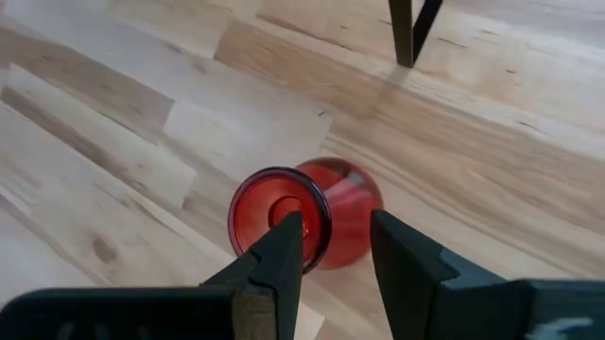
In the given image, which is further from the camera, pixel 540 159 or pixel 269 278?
pixel 540 159

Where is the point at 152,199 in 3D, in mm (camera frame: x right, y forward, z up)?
(-135, 264, -25)

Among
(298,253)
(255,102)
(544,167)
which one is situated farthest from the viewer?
(255,102)

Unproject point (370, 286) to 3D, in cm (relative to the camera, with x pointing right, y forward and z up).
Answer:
(4.0, 20.3, -7.7)

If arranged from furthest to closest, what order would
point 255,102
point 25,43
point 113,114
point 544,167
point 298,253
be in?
point 25,43
point 113,114
point 255,102
point 544,167
point 298,253

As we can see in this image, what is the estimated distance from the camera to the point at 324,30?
0.736ft

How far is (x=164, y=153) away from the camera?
26.4 cm

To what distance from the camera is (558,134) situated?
17.5 cm

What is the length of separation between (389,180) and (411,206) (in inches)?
0.84

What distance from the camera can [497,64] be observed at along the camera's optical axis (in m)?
0.187

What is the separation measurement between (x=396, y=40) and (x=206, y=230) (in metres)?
0.194

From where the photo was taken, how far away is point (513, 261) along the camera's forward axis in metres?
0.178

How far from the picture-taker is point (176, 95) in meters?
0.263

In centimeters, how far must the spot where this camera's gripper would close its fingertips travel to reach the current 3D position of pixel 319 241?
1.0

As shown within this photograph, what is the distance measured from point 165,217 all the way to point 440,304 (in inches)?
9.74

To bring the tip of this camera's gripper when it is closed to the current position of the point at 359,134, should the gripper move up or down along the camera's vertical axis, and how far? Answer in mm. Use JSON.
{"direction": "up", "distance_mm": 43}

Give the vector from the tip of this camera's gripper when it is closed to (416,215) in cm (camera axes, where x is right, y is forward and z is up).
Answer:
(5.8, 8.8, -1.1)

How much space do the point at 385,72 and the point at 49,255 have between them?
13.98 inches

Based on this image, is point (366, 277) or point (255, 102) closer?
point (366, 277)

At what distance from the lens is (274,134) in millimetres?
232

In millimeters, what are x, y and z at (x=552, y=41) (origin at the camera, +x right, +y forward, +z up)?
(143, 179, 76)

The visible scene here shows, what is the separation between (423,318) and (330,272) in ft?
0.494

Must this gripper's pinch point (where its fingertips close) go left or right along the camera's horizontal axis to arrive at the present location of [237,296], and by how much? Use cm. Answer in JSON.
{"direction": "left", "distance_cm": 1.9}

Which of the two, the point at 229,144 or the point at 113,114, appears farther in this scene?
the point at 113,114

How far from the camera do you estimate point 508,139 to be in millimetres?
183

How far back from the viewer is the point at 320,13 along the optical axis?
0.226 m

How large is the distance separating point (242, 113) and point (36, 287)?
0.916ft
